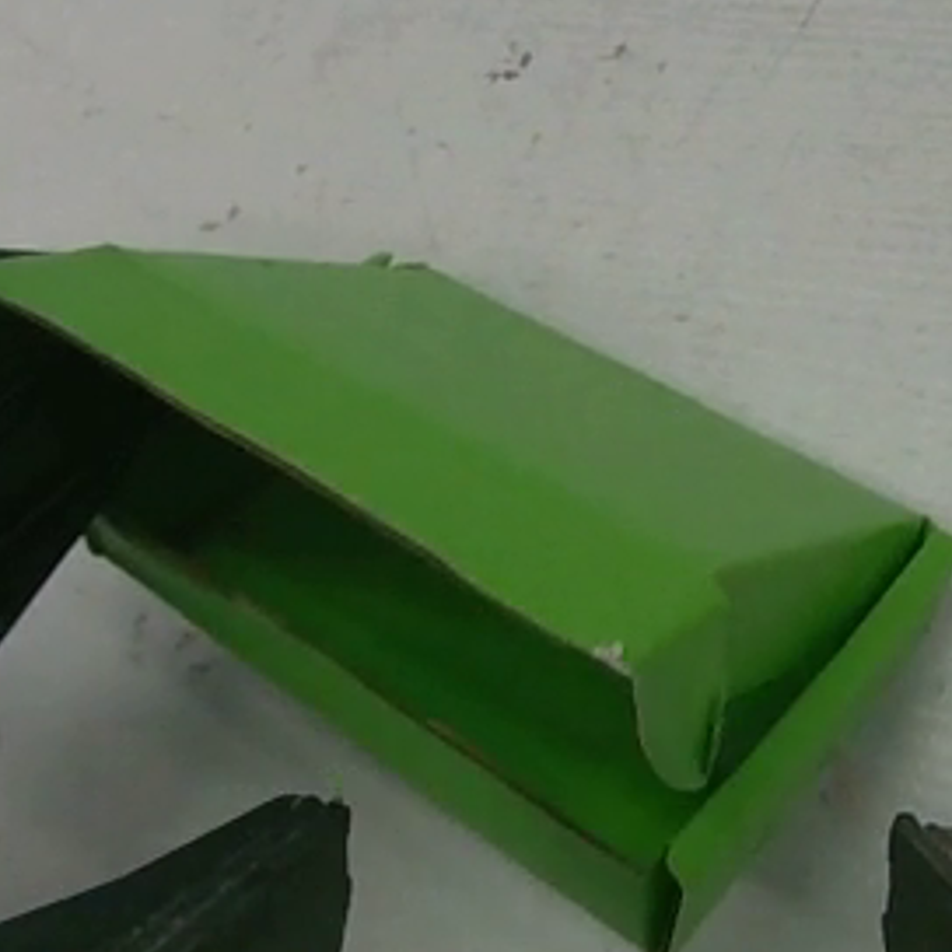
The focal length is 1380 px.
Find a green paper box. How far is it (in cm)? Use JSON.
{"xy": [572, 596], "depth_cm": 15.5}
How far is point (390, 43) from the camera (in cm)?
34.1
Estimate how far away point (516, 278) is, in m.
0.299
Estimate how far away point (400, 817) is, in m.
0.252
